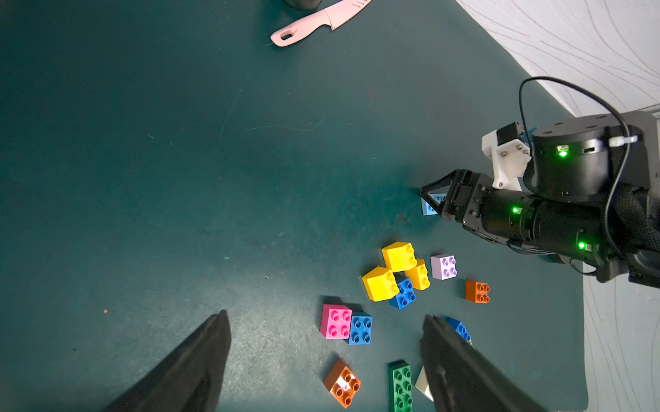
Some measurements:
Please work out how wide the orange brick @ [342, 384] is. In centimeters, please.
~4.0 centimeters.

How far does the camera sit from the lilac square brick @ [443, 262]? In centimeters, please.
~36.0 centimeters.

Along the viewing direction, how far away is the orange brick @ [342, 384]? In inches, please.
~10.7 inches.

